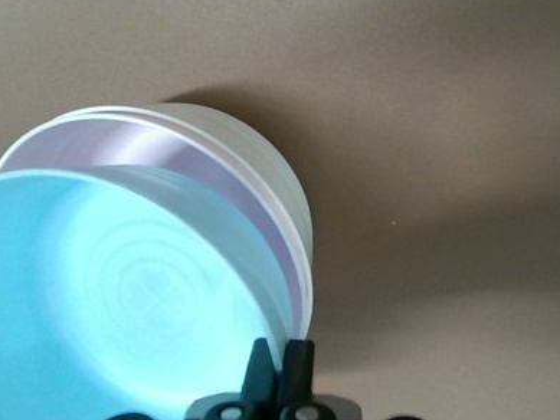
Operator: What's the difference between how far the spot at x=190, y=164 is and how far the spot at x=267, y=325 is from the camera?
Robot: ~0.057 meters
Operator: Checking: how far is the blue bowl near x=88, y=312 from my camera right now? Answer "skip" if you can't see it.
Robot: ~0.205 meters
